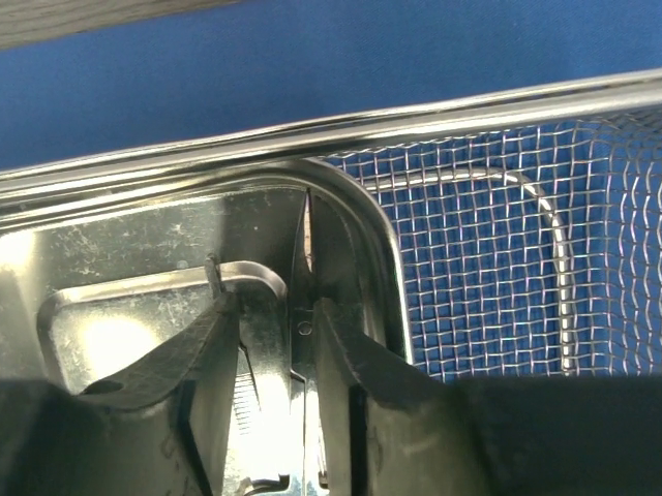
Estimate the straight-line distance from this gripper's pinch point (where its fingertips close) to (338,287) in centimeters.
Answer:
2.2

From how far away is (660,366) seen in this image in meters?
0.13

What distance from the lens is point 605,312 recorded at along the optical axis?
157 millimetres

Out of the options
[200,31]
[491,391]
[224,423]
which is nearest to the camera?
[491,391]

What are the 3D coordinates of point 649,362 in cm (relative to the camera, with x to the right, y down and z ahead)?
(9.5, 3.5, 14.4)

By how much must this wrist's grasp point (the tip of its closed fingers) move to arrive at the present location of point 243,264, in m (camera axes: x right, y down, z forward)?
(-0.010, -0.015, 0.000)

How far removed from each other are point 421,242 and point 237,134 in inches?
3.40

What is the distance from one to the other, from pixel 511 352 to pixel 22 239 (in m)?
0.18

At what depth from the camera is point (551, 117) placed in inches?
3.32

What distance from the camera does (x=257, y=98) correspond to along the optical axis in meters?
0.15

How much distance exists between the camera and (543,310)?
158 mm

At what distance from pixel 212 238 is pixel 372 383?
0.09m

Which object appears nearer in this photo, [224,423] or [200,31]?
[224,423]

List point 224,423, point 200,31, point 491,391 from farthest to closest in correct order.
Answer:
point 200,31
point 224,423
point 491,391

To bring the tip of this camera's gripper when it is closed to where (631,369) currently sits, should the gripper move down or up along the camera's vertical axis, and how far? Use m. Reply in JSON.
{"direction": "down", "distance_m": 0.019}

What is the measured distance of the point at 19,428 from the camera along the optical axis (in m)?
0.03

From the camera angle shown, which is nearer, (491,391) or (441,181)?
(491,391)

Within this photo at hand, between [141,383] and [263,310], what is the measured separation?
0.263 feet

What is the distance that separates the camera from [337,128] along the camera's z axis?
0.09 m

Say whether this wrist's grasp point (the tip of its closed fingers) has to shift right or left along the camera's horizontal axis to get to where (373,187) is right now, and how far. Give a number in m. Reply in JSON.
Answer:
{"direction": "right", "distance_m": 0.033}

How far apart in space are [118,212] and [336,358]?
3.71 inches

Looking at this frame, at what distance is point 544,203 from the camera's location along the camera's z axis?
153 mm

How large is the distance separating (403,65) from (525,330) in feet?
0.32

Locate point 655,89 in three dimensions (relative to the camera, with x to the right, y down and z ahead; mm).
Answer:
(56, -27, 84)

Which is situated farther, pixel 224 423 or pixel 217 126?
pixel 217 126

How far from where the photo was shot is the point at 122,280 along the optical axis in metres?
0.15

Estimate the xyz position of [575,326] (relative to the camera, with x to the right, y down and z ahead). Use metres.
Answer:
(0.082, 0.026, 0.159)
